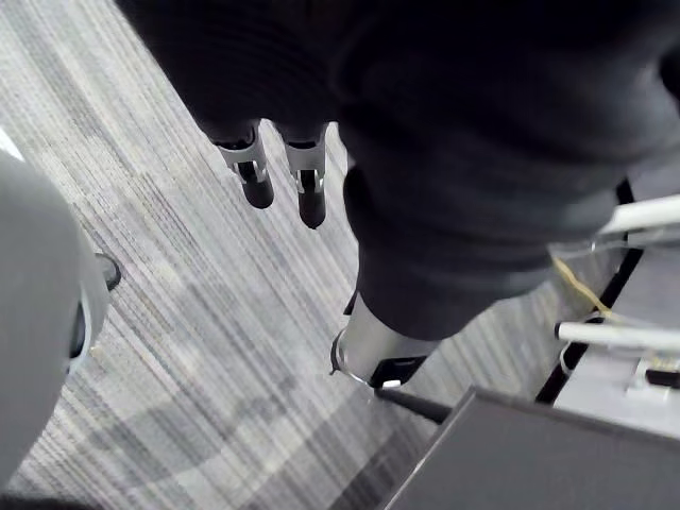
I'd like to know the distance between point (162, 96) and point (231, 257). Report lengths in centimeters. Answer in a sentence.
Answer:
In the real scene, point (162, 96) and point (231, 257) are separated by 27.8 cm, point to point.
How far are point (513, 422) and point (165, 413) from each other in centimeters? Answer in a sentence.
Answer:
The straight-line distance between point (513, 422) and point (165, 413) is 52.2 cm.
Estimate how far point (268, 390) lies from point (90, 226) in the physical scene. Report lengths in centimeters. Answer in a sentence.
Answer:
The straight-line distance between point (90, 226) and point (268, 390) is 39.3 cm.
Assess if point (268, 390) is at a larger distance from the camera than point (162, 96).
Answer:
Yes.
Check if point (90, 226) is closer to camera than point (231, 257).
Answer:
Yes.
